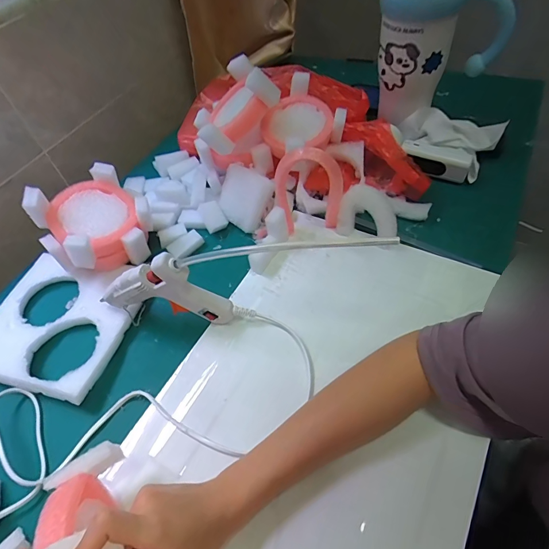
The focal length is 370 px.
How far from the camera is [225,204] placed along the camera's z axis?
53.3 cm

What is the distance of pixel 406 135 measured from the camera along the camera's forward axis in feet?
1.852

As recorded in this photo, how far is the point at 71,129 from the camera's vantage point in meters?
0.662

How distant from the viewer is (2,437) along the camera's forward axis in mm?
362

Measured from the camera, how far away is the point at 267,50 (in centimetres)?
79.4

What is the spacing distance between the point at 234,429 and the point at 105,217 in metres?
0.298

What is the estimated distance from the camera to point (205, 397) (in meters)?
0.380

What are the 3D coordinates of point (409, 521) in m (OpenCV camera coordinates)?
(0.110, 0.202, 0.304)

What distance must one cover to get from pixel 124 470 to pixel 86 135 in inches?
23.63

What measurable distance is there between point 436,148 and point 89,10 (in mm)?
597

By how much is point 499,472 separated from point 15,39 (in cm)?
86.7

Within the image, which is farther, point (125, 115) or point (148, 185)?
point (125, 115)

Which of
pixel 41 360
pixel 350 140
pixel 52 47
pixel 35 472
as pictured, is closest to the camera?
pixel 35 472

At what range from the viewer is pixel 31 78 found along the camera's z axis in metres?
0.579

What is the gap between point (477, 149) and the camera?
54.8cm

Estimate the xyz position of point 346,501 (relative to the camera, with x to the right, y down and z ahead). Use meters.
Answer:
(0.061, 0.192, 0.315)

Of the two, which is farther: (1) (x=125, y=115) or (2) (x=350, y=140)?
(1) (x=125, y=115)

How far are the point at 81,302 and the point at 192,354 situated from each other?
6.67 inches

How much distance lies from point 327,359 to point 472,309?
0.174m

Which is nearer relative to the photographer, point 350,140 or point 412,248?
point 412,248

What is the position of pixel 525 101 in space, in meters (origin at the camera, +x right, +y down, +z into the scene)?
(0.497, -0.343, 0.739)

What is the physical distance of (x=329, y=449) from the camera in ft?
0.991

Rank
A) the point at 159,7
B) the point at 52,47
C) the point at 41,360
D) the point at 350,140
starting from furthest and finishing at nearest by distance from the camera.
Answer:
the point at 159,7 > the point at 52,47 > the point at 350,140 > the point at 41,360
